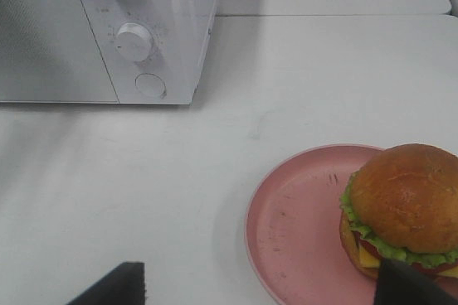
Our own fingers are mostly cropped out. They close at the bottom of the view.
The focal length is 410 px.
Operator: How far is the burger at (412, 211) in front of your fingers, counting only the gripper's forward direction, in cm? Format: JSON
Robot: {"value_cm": 17.8}
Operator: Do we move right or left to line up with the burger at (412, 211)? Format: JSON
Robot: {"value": "right"}
